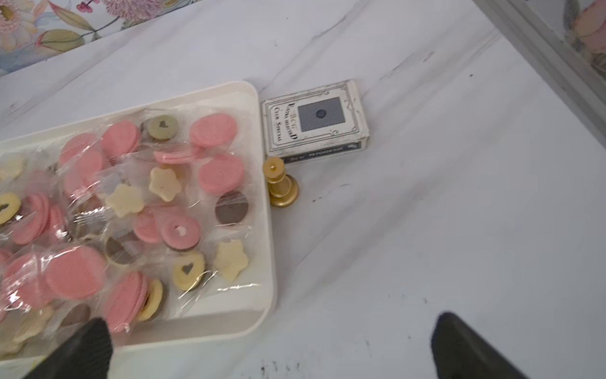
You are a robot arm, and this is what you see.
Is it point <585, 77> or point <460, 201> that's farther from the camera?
point <585, 77>
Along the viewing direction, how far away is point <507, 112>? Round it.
0.29 m
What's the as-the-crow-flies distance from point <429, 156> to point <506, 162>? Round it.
0.06 m
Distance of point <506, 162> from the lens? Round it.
0.28 m
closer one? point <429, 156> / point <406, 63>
point <429, 156>
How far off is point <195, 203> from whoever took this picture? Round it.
0.27 m
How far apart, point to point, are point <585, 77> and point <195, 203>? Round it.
0.38 m
